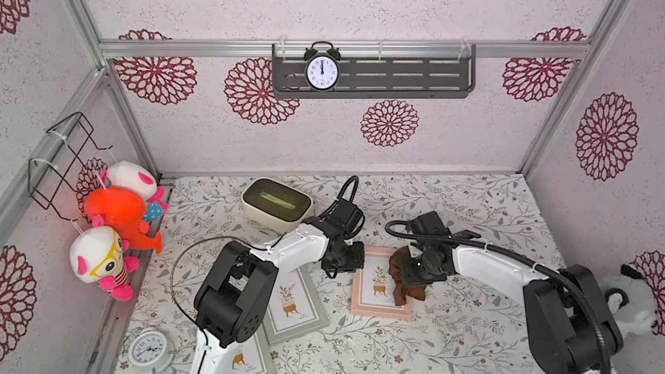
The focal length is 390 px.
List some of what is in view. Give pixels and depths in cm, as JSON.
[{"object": "cream tissue box", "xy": [267, 205], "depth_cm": 107.9}, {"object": "white alarm clock", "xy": [151, 351], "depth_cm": 84.6}, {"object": "black alarm clock", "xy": [322, 60], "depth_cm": 90.6}, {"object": "white pink plush toy", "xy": [131, 176], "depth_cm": 95.8}]
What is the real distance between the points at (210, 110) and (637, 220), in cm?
107.6
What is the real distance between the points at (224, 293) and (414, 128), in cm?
80.8
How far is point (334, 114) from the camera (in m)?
1.121
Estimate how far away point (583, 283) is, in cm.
50.5
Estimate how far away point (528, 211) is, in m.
1.146
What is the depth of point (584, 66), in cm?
96.8
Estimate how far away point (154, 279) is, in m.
1.014
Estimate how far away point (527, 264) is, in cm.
56.0
